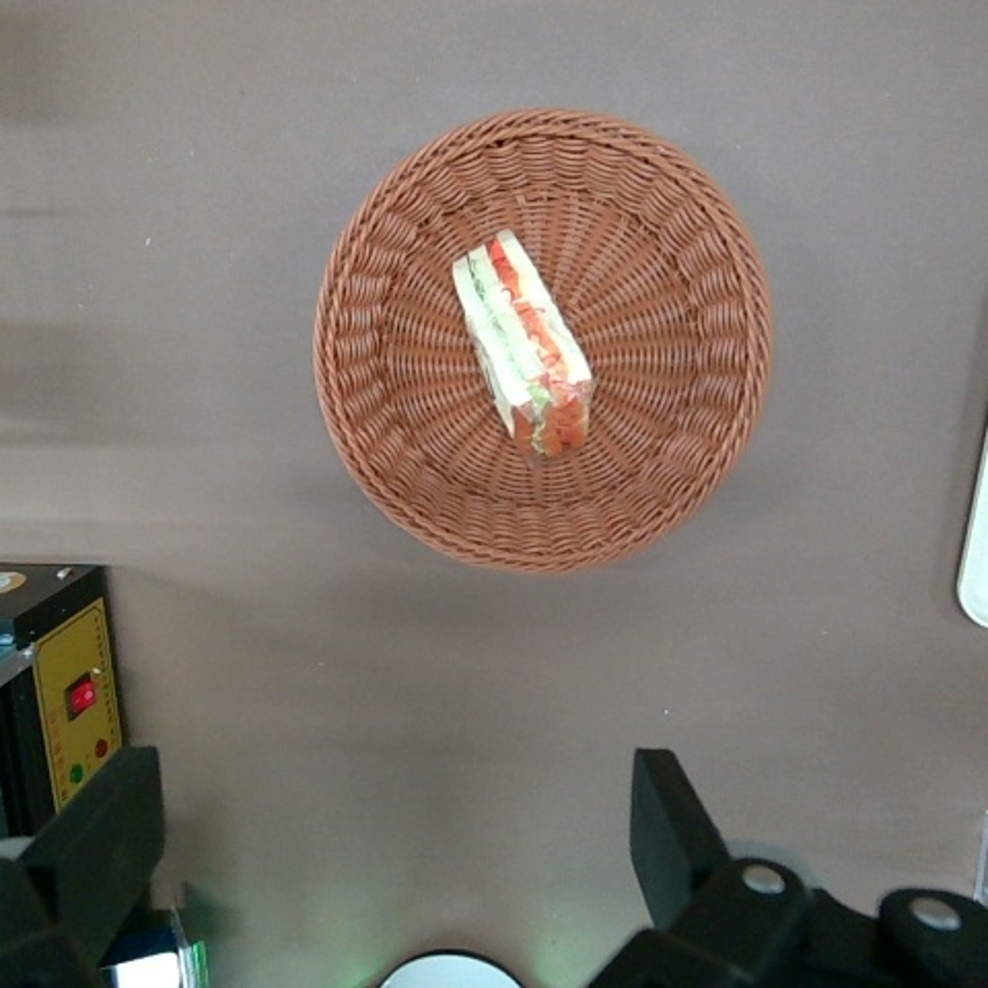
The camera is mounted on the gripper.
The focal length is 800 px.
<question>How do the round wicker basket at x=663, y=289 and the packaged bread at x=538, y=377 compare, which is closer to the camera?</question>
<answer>packaged bread</answer>
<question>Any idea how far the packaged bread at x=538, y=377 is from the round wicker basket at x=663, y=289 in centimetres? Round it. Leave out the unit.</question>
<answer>15</answer>
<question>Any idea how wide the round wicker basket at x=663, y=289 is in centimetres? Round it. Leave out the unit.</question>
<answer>29</answer>
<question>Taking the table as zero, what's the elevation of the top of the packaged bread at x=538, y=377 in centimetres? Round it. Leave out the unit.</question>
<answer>13</answer>
